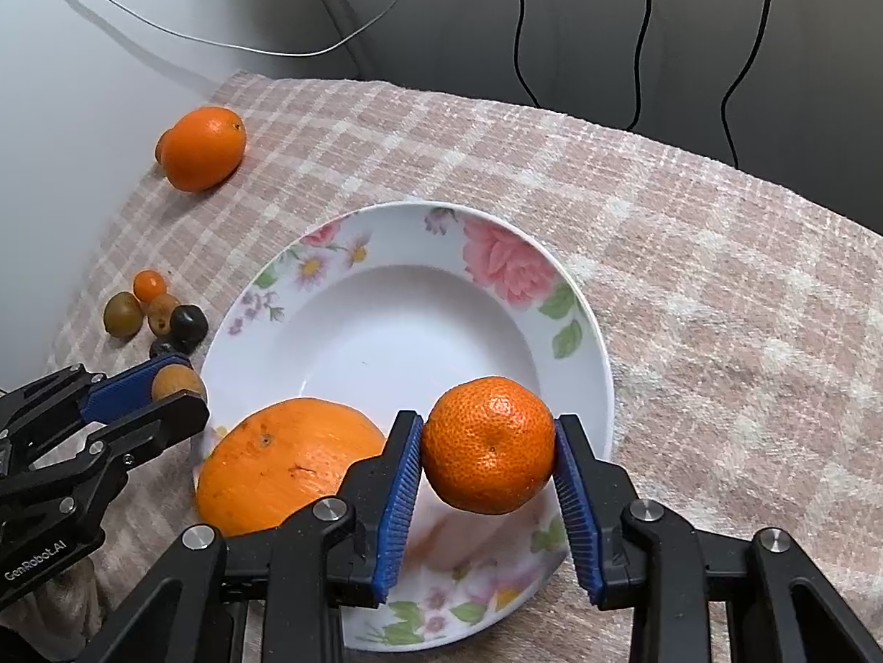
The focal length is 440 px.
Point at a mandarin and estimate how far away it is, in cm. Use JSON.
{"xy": [489, 453], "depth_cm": 10.3}
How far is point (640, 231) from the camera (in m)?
0.194
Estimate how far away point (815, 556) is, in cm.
11.5
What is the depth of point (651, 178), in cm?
20.6
